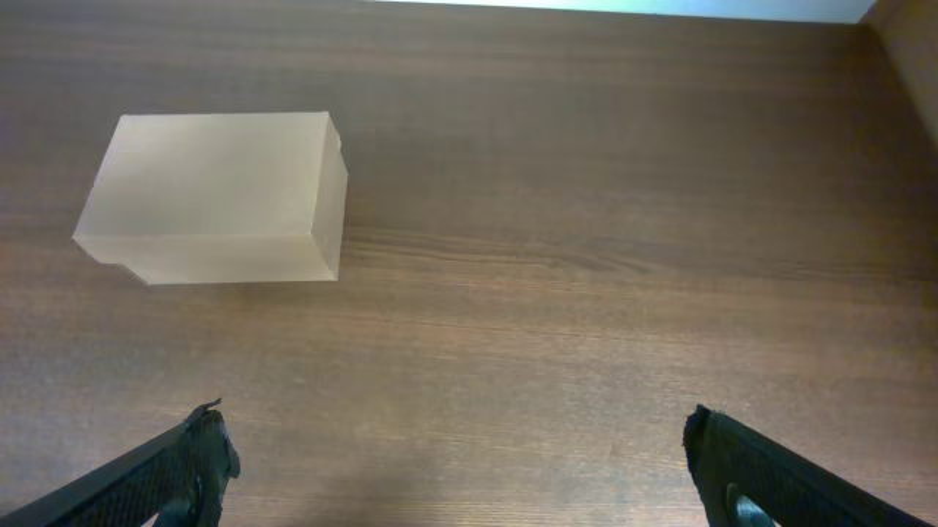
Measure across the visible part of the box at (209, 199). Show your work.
Physical size ≈ 15.9 cm
Opposite edges: (208, 114), (211, 281)
Size in pixels = √((211 − 208)² + (281 − 114)²) = 167 px
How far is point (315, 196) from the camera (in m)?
0.406
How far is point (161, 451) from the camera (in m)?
0.074
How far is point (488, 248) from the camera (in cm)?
50.3
